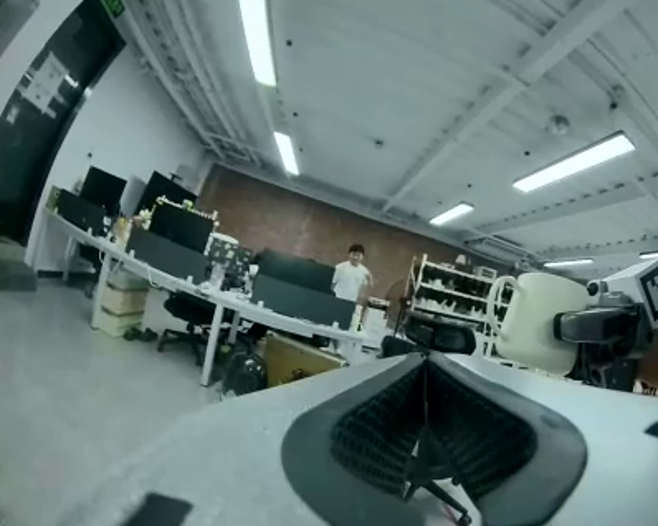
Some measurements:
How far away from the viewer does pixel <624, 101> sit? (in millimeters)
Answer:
723 mm
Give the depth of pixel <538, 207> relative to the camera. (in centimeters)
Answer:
277.4 cm
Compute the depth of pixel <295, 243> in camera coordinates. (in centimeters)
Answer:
492.4 cm
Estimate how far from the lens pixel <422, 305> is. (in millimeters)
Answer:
4594 mm
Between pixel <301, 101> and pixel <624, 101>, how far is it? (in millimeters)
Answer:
3195 mm
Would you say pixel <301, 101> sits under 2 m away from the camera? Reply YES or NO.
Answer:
NO
